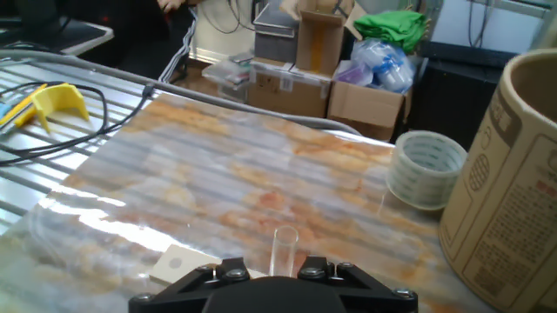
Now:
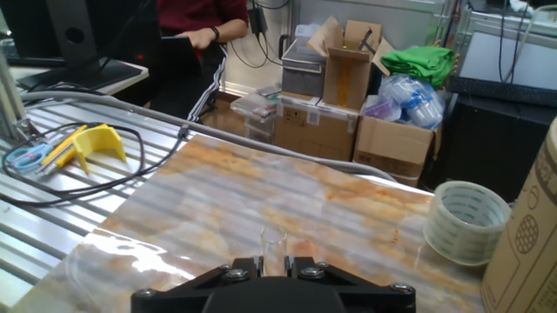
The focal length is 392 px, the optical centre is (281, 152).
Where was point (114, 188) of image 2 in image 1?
[76, 146]
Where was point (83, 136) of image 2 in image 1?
[43, 94]
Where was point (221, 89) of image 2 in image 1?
[192, 56]
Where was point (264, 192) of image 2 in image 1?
[231, 148]
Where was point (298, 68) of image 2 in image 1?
[270, 32]
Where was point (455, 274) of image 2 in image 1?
[415, 217]
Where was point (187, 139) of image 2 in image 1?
[152, 98]
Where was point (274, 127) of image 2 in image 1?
[247, 94]
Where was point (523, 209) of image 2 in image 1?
[477, 150]
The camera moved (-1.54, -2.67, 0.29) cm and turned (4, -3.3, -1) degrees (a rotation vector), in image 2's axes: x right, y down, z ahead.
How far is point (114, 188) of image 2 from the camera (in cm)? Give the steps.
Match in image 1: (76, 146)
Lens distortion: small
Corrected for the turn = (76, 146) rotated by (-4, 3.3, 1) degrees = (104, 170)
Parallax in y = 170 - 188 = -18 px
Pixels from centre = 170 - 152 = 18 px
Depth = (focal length * move down - pixels from centre * move ahead) / parallax = (392 * (-2.67) - 18 * 0.29) / (-18) = (-1046.64 - 5.22) / (-18) = -1051.86 / (-18) = 58.4 cm
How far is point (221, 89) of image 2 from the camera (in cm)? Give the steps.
Match in image 1: (192, 56)
Lens distortion: small
Corrected for the turn = (192, 56) rotated by (-4, 3.3, 1) degrees = (218, 84)
Parallax in y = 84 - 89 = -5 px, too small to triangulate
Depth: about 250.0 cm
